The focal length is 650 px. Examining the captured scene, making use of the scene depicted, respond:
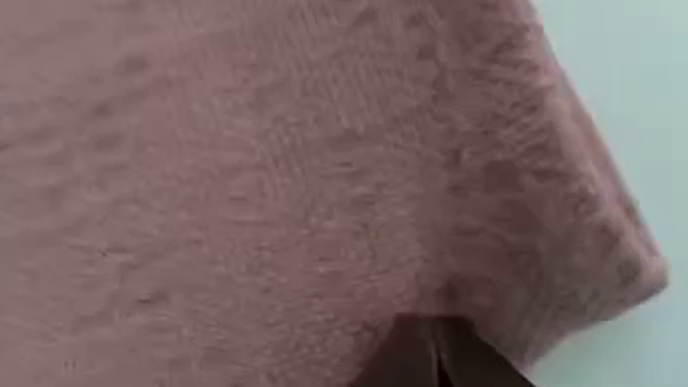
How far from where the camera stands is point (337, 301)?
0.120m

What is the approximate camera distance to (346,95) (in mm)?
122

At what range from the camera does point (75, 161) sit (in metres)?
0.123

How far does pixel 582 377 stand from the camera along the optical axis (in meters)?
0.132

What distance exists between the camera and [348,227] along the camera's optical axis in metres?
0.121

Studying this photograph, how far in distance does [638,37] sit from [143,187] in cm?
11.5

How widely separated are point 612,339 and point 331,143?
72mm

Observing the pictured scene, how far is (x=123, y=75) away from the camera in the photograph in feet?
0.410

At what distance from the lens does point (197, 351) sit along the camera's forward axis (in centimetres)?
12.0

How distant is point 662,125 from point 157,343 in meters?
0.118

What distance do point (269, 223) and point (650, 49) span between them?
0.097 meters

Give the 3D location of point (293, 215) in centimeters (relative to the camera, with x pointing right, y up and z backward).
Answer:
(-0.9, -0.4, -12.2)

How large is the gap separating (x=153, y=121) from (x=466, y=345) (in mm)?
72

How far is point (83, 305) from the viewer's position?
0.394 ft

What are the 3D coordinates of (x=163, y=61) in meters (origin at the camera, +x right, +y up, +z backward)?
(-0.034, 0.025, -0.125)

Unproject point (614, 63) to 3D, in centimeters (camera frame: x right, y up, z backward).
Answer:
(6.2, 3.0, -15.0)

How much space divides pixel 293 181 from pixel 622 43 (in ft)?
0.280

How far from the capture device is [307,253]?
0.121 metres
